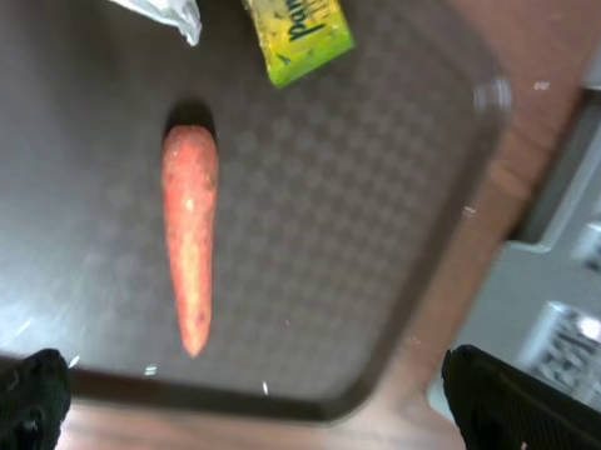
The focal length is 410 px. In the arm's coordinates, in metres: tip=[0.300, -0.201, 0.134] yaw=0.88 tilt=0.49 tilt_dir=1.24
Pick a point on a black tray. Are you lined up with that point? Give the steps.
Black tray: pixel (15, 94)
Where the gripper would land: (131, 219)
Gap right in the image ≈ -0.047 m
Gap up in the image ≈ 0.063 m
Image right, in the arm's axes = (cos(yaw), sin(yaw)) = (cos(0.88), sin(0.88)) = (0.637, 0.771)
Image up, in the arm's axes = (-sin(yaw), cos(yaw)) = (-0.771, 0.637)
Move = gap right × image right + gap up × image up = -0.047 × (0.637, 0.771) + 0.063 × (-0.771, 0.637) = (-0.079, 0.004) m
Goal = tip + move = (0.300, -0.201) + (-0.079, 0.004) = (0.221, -0.197) m
Length of the move = √((-0.079)² + 0.004²) = 0.079 m
Lined up (within 0.02 m)? 0.079 ≥ 0.02, so no
